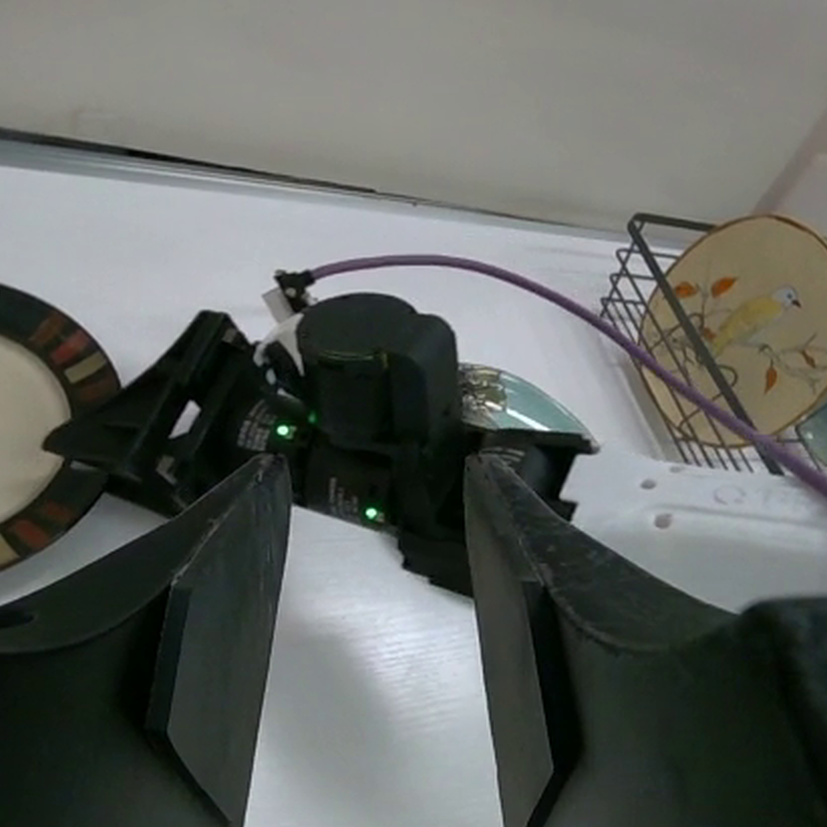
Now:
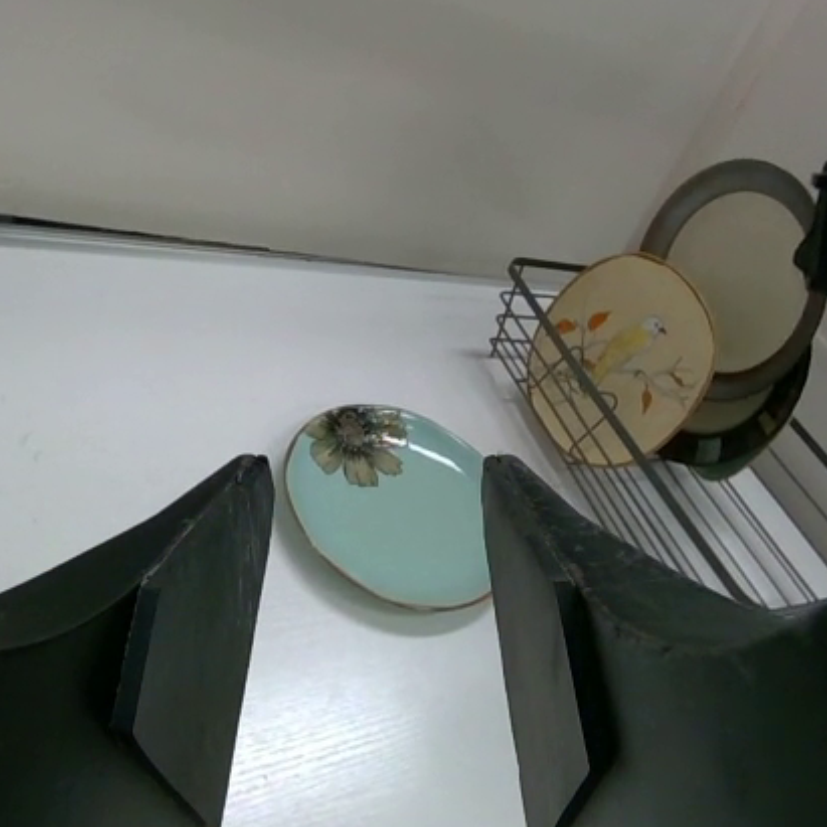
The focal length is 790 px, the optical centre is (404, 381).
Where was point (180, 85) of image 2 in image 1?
[291, 15]
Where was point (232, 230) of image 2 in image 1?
[338, 170]
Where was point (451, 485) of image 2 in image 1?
hidden
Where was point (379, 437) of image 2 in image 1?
[476, 399]
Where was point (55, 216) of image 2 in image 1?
[161, 149]
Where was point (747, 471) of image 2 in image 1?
out of view
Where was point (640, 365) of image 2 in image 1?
[767, 339]
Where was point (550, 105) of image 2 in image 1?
[689, 44]
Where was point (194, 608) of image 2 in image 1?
on the gripper
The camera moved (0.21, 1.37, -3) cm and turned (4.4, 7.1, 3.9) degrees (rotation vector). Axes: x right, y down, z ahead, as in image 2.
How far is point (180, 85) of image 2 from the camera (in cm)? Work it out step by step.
In image 1: (291, 15)
Lens distortion: small
Without the rotation = (291, 15) rotated by (-4.4, -7.1, -3.9) degrees = (171, 89)
Parallax in x = 171 - 180 = -9 px, too small to triangulate
Estimated depth ≈ 67.3 cm
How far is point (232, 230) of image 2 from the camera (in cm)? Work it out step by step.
In image 1: (338, 170)
Lens distortion: small
Without the rotation = (338, 170) rotated by (-4.4, -7.1, -3.9) degrees = (228, 239)
Parallax in y = 239 - 230 = 9 px, too small to triangulate
Estimated depth ≈ 80.1 cm
